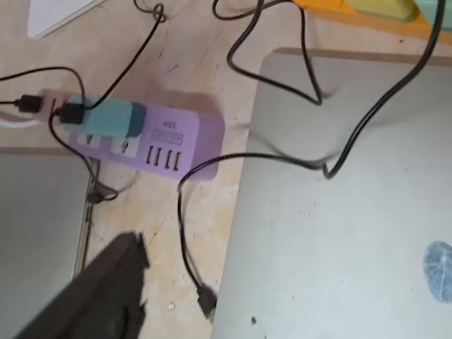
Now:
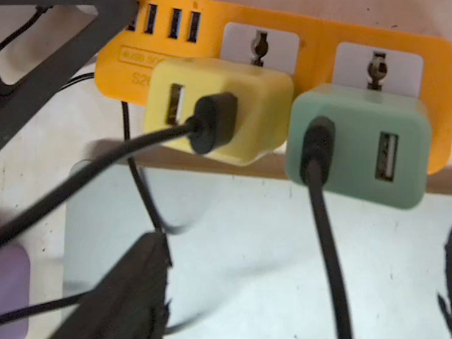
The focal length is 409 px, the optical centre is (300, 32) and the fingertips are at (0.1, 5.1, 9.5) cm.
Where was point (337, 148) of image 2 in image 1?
out of view
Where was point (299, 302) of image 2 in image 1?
[411, 144]
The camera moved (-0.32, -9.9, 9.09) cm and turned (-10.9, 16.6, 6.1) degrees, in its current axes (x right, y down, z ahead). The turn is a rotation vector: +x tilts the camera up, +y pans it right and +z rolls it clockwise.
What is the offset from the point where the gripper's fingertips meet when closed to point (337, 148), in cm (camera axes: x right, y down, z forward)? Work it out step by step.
Match in image 1: out of view, so can't triangulate
Depth ≈ 11.8 cm
Right of the camera ≈ 1.1 cm
Down from the camera ≈ 3.1 cm
Offset = (right, down, depth) − fingertips = (1.1, 3.1, 11.8) − (0.1, 5.1, 9.5) = (1.0, -2.0, 2.3) cm
Between the fingers? no
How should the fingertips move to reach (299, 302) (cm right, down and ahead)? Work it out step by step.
Match in image 1: (411, 144)
Lens distortion: small
With the camera's turn undone = (411, 144) rotated by (10.9, -16.6, -6.1) degrees = (295, 55)
Shift in y = 55 − 302 = -247 px
Pixels from centre = 55 − 32 = 23 px
Depth = (focal length × move down − pixels from centre × move ahead) / shift = (409 × (-9.9) − 23 × 9.09) / (-247) = (-4049.1 − 209.07) / (-247) = -4258.17 / (-247) = 17.2 cm
Right of the camera ≈ -0.1 cm
Down from the camera ≈ 10.6 cm
Offset = (right, down, depth) − fingertips = (-0.1, 10.6, 17.2) − (0.1, 5.1, 9.5) = (-0.2, 5.5, 7.7) cm
Between the fingers? no
